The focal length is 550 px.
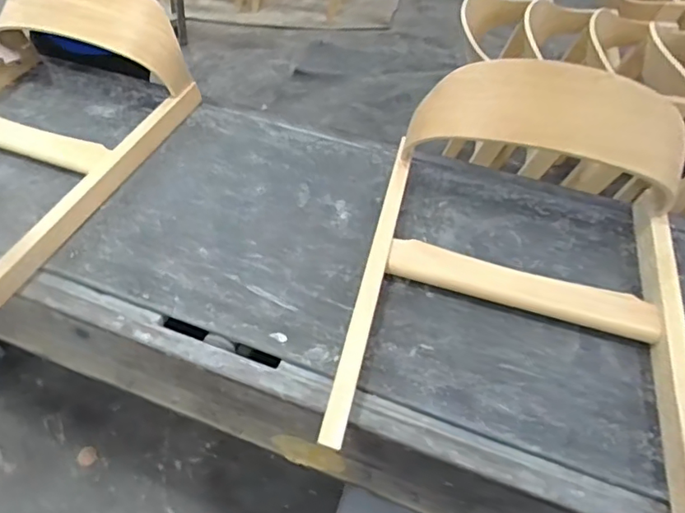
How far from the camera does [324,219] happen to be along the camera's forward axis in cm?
111.3

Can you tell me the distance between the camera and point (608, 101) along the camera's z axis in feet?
3.469

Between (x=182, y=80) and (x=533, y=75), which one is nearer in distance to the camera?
(x=533, y=75)

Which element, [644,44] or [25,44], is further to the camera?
[644,44]

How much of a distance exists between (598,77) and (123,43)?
0.961 m

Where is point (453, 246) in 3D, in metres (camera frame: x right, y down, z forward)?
(0.208, -0.020, 1.116)

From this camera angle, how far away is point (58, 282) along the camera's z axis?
90.8cm

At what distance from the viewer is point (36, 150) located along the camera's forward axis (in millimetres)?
1110

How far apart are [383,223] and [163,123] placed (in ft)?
1.806

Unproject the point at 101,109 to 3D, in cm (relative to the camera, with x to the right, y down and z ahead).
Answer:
(-58.2, -35.5, 126.3)

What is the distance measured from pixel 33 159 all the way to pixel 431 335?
0.887 m

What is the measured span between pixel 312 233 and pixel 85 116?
64.5cm

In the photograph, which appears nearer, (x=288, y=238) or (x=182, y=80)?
(x=288, y=238)

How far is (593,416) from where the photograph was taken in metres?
0.899

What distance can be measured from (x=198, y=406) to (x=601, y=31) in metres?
1.740

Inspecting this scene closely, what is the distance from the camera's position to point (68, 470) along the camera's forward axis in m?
1.379

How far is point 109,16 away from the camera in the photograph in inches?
45.42

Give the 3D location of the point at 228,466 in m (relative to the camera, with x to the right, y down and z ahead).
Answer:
(-0.312, 0.569, 1.470)

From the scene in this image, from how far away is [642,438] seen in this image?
34.75 inches

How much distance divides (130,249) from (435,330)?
562mm

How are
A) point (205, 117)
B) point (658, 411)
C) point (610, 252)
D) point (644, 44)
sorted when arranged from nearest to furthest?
point (658, 411) → point (610, 252) → point (205, 117) → point (644, 44)

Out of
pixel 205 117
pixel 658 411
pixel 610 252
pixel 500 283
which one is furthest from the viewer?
pixel 205 117

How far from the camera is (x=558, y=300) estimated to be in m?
0.987
